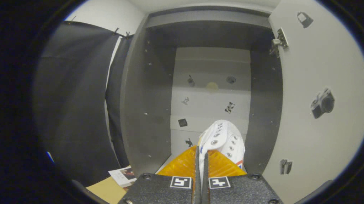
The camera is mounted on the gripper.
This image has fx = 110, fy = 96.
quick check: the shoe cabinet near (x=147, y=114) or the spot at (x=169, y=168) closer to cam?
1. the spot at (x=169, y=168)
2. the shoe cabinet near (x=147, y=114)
1
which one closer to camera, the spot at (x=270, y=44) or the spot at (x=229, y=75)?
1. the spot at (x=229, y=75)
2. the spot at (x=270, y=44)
2
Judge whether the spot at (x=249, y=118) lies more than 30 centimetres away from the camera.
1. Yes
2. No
1
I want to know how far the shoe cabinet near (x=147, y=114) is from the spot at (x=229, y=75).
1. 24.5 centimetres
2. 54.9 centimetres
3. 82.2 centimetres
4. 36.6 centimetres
4
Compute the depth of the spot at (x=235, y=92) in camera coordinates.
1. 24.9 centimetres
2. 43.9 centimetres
2
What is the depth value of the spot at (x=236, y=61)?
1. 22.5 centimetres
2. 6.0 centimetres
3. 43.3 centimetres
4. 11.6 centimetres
3
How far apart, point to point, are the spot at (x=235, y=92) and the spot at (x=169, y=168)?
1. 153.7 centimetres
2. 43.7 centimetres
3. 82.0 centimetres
2
